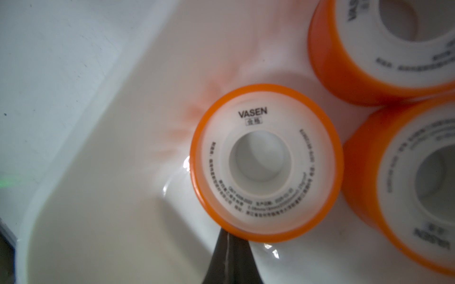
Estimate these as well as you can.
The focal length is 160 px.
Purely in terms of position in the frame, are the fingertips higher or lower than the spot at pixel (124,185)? lower
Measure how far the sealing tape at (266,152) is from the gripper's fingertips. 5.0 cm
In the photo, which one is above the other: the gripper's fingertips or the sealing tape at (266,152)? the sealing tape at (266,152)
